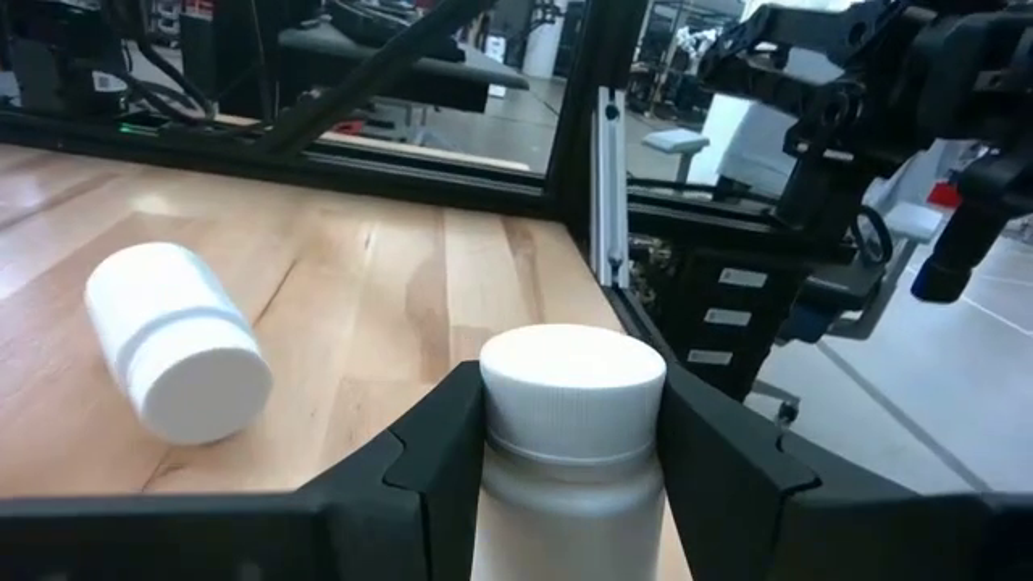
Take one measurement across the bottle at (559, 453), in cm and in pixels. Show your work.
Physical size ≈ 3.0 cm
Opposite edges: (486, 451), (654, 457)
Apparent size = √((654 - 486)² + (457 - 451)²) = 168 px
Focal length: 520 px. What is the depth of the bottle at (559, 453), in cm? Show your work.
Distance from the camera = focal length · physical size / apparent size = 520 · 3.0 / 168 = 9.3 cm
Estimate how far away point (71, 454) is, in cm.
15.3
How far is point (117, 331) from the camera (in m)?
0.16
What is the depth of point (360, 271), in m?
0.29
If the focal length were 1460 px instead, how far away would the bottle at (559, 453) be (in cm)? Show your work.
Distance from the camera = focal length · physical size / apparent size = 1460 · 3.0 / 168 = 26.1 cm
